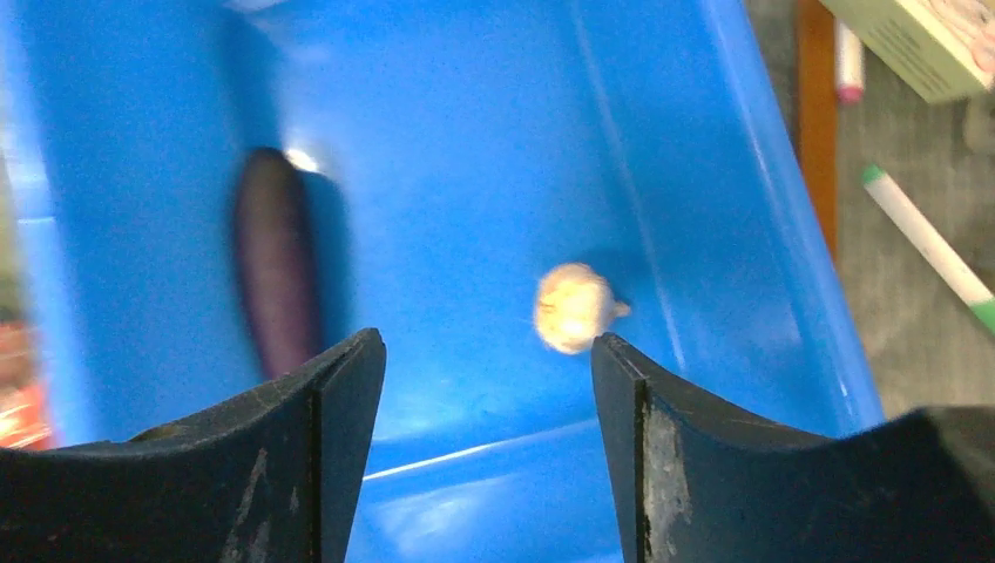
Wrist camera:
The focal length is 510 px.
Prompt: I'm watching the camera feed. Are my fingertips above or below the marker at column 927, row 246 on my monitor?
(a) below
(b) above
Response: (a) below

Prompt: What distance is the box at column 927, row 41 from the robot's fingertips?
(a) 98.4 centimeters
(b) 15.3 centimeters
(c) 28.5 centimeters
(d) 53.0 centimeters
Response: (c) 28.5 centimeters

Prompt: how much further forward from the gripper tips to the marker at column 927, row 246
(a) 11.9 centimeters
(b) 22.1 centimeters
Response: (a) 11.9 centimeters

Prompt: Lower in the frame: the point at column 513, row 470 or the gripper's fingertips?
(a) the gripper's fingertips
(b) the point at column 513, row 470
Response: (b) the point at column 513, row 470

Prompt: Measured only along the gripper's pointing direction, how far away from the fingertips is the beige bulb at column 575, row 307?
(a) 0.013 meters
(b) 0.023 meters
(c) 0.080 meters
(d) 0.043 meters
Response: (c) 0.080 meters

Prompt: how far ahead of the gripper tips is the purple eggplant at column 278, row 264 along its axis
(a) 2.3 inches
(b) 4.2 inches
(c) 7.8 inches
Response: (b) 4.2 inches

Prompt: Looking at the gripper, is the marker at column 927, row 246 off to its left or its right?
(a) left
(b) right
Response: (b) right

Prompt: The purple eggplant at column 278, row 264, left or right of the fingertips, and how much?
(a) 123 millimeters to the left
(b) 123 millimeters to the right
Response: (a) 123 millimeters to the left

